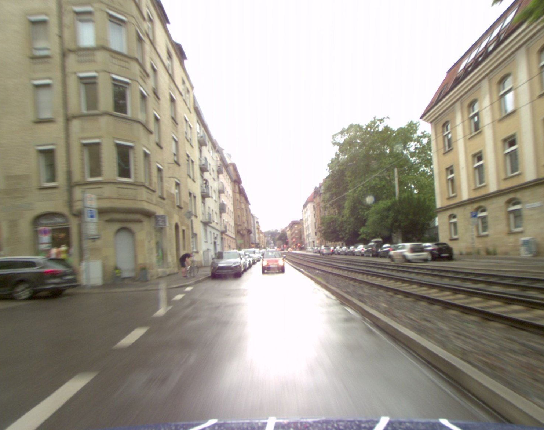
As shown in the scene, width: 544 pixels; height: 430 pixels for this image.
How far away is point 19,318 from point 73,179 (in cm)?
952

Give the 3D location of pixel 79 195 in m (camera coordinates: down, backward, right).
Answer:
(-0.83, -15.94, -9.10)

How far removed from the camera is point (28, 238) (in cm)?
1617

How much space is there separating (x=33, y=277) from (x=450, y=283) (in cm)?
1350

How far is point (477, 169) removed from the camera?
1068 inches

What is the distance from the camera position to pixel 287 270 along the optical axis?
18.3 meters

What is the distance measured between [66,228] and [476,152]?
29.0 metres

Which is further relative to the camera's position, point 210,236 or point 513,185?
point 210,236

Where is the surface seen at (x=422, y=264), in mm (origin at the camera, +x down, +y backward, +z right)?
(2722, -17651, 8049)

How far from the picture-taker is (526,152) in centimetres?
2160

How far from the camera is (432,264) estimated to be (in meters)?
16.8

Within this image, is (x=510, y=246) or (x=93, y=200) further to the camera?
(x=510, y=246)

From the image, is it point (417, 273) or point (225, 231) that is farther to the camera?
point (225, 231)

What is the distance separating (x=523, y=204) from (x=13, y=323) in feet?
87.6

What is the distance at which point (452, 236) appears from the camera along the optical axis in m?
30.3

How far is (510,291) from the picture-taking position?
8.44 m

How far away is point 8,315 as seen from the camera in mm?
8839

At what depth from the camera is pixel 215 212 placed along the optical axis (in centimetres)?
4036

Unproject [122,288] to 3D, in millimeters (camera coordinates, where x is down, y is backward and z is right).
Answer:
(3263, -14330, -6538)

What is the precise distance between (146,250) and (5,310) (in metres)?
7.74

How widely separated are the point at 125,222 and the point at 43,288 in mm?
6089

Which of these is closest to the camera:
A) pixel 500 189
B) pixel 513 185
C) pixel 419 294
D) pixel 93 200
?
pixel 419 294

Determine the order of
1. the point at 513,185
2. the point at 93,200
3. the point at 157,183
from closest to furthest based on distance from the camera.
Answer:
the point at 93,200 < the point at 157,183 < the point at 513,185
